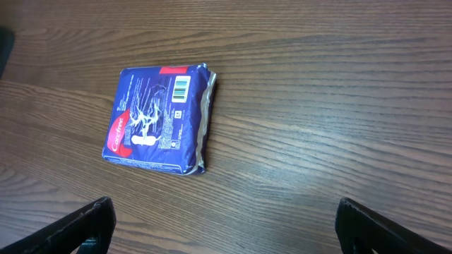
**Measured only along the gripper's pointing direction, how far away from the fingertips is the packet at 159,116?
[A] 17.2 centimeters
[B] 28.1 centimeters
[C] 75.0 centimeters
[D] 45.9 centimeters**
[A] 17.2 centimeters

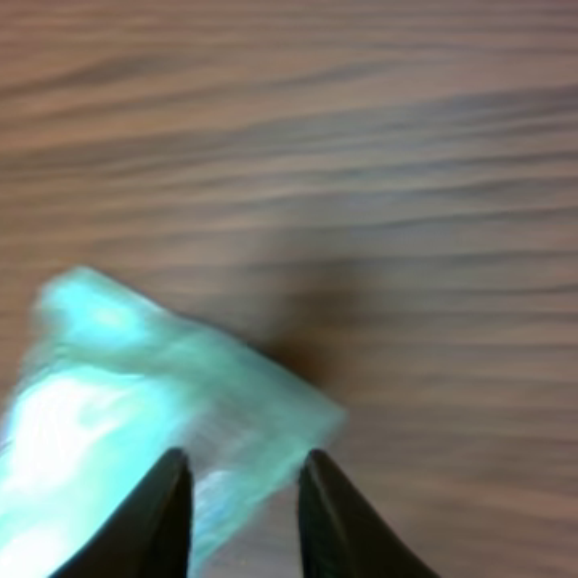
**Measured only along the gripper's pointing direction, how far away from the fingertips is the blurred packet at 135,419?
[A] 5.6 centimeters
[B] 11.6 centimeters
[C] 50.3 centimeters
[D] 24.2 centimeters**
[A] 5.6 centimeters

